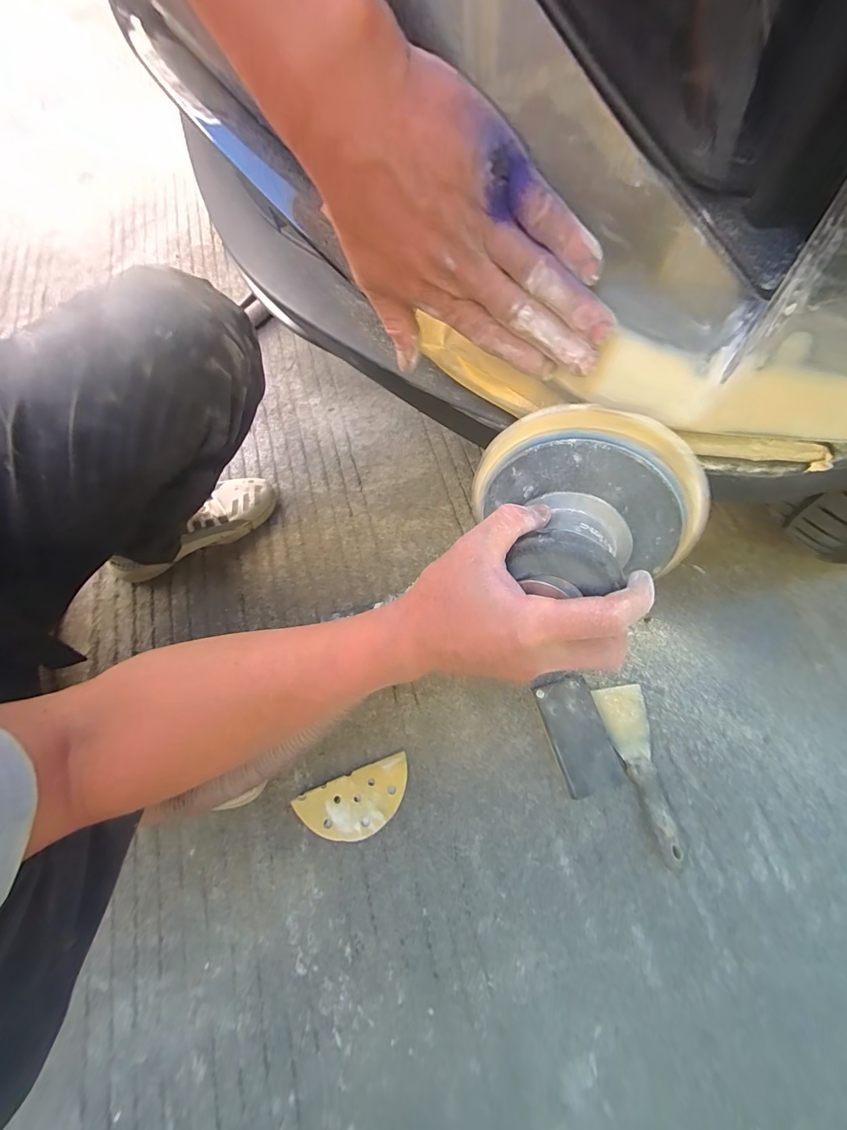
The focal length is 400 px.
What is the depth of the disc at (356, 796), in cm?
49.0
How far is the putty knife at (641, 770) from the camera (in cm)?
48.7
